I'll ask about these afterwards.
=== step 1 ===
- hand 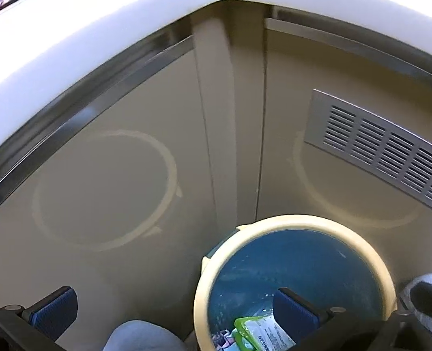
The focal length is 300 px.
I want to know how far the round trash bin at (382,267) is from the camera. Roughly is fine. I'd estimate 38 cm.
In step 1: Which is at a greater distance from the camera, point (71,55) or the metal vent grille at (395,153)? The metal vent grille at (395,153), by depth.
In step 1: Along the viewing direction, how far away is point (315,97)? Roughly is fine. It's roughly 34 cm from the lens.
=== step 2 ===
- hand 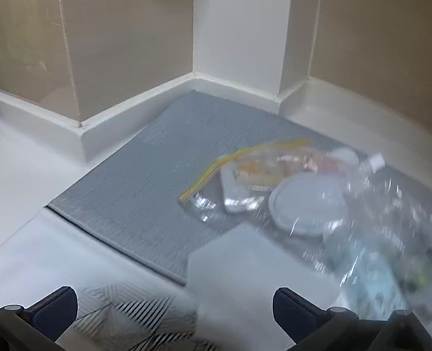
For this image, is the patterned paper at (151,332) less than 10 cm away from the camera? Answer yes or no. No
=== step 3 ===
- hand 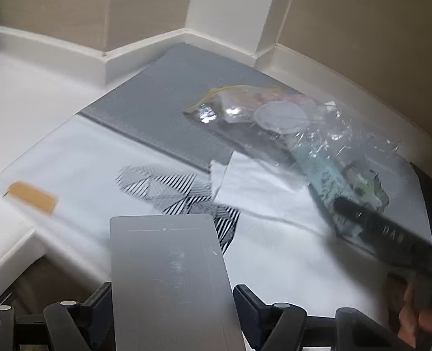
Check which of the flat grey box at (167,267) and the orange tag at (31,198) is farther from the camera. The orange tag, it's more distant.
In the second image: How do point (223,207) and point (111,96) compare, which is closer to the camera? It looks like point (223,207) is nearer.
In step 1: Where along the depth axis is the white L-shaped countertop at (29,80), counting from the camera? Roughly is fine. Roughly 15 cm.
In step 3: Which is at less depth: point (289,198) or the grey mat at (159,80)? Going with point (289,198).
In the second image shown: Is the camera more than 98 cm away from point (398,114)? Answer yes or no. No
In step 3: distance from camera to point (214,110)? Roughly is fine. Looks like 42 cm.
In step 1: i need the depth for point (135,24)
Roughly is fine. The depth is 21 cm.
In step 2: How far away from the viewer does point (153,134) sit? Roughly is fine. About 38 cm.
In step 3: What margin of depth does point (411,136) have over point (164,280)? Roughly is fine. About 45 cm further away.
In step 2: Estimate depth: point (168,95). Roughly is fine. Depth: 43 cm.
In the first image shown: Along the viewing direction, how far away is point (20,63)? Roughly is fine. Around 14 cm.
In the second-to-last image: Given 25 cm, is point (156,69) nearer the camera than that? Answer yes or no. No
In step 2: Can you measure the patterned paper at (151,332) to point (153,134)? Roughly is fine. It comes to 26 cm.
